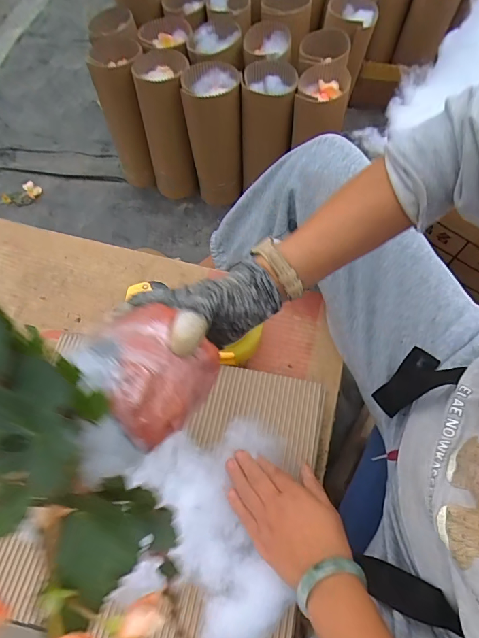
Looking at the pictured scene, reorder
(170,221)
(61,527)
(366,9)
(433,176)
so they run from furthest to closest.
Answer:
(170,221), (366,9), (433,176), (61,527)

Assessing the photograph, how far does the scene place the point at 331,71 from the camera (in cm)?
69.3

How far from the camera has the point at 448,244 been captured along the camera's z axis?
2.012 ft

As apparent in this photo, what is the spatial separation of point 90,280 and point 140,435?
0.373 meters

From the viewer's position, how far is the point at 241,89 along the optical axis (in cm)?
65.7

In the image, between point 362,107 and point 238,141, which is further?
point 362,107

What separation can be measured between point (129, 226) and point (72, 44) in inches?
23.16

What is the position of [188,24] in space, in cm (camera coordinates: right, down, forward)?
(-8.8, -50.4, 68.3)

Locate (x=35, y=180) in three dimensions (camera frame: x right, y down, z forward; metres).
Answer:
(-0.459, -0.312, 0.899)

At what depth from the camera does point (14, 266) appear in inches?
22.83

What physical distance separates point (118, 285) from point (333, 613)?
1.485 ft

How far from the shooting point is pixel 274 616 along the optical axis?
13.61 inches

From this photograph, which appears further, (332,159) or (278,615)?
(332,159)

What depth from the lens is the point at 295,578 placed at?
0.339m

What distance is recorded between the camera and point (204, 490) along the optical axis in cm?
40.4

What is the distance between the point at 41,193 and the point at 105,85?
320mm

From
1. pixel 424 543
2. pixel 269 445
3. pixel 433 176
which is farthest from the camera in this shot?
pixel 269 445

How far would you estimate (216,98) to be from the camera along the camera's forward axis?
65.9cm

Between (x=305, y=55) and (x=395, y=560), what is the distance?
74.3cm

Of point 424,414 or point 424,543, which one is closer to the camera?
point 424,543

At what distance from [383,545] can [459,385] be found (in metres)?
0.190

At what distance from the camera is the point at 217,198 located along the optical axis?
0.869 metres

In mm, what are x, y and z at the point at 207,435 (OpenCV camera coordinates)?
(-36, 129, 441)
